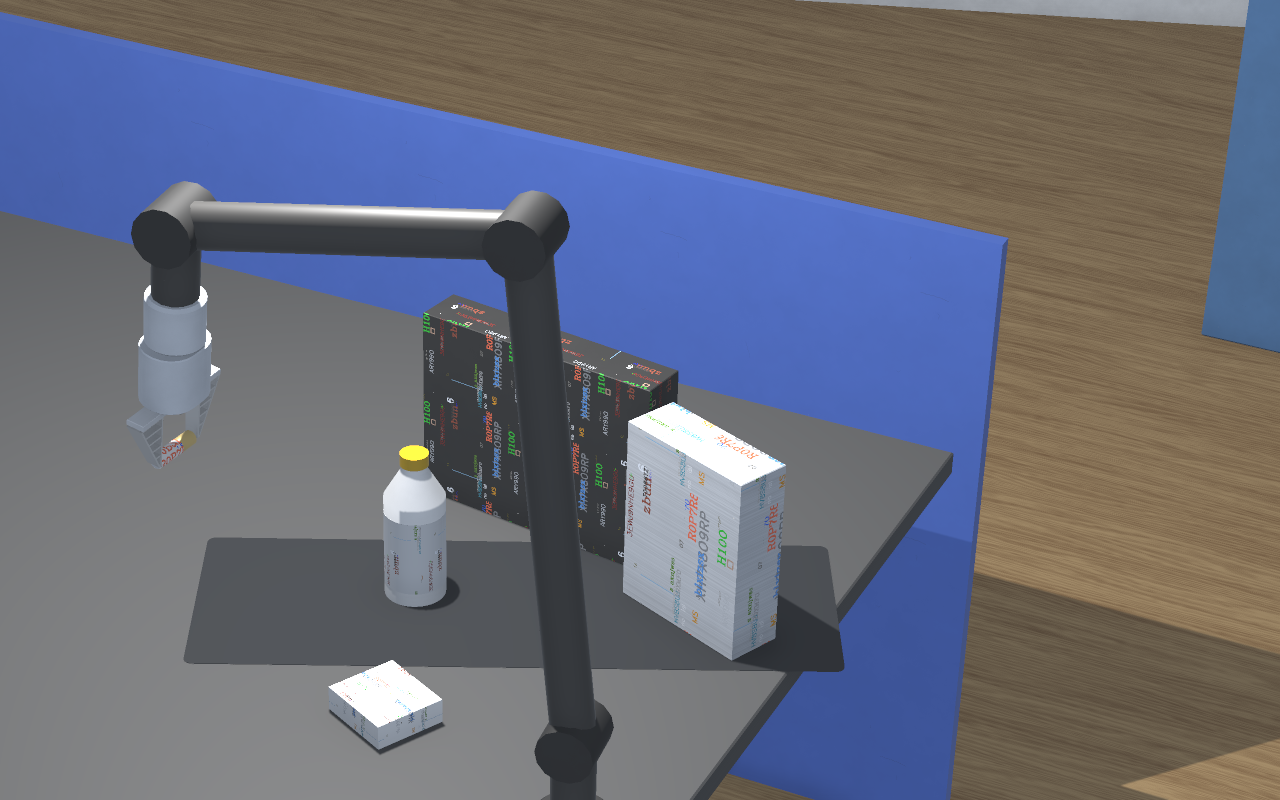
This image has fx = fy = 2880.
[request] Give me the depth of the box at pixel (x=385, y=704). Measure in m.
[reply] Approximately 2.8 metres.
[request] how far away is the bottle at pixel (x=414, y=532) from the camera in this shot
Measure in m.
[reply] Approximately 2.9 metres.
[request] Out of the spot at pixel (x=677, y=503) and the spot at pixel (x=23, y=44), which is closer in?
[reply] The spot at pixel (x=677, y=503).
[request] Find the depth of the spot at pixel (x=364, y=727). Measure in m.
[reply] Approximately 2.8 metres.
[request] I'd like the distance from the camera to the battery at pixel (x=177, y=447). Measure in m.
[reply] Approximately 2.6 metres.
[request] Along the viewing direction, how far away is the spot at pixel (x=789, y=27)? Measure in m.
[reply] Approximately 6.0 metres.
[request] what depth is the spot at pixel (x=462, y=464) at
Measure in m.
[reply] Approximately 3.1 metres.
